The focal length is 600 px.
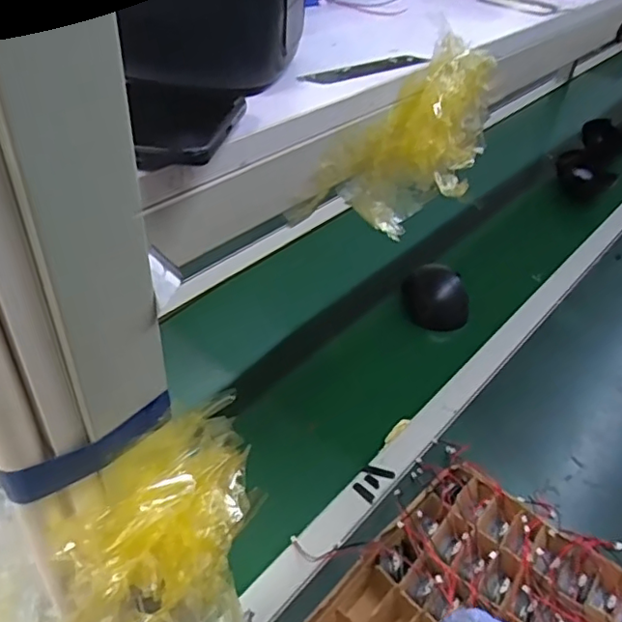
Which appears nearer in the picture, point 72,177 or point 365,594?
point 72,177

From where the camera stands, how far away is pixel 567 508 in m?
0.76

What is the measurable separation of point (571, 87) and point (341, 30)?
1.82 meters

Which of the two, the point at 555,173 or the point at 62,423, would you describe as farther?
the point at 555,173

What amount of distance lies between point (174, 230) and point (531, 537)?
0.57m

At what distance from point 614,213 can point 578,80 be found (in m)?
0.82

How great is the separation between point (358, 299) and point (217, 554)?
71.4 cm

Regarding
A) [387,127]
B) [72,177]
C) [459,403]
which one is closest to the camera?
[72,177]

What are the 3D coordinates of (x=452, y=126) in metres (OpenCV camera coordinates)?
(0.093, -0.121, 0.392)

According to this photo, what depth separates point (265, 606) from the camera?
62.1 cm

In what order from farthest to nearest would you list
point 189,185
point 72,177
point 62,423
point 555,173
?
point 555,173 → point 189,185 → point 62,423 → point 72,177

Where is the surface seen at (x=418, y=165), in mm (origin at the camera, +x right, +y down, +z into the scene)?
(72, -97, 397)

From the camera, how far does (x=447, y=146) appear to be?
1.313 feet

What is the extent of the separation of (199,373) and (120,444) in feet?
1.85

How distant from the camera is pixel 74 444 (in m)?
0.26

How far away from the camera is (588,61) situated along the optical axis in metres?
1.93

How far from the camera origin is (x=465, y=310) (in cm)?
98.2

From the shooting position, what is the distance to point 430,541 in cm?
63.7

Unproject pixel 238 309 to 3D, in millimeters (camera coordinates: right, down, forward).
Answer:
(-123, -2, 1004)

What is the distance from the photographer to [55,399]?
23.5 centimetres

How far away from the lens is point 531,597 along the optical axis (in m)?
0.60

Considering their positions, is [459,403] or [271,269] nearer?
[459,403]

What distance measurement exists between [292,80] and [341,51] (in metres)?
0.07
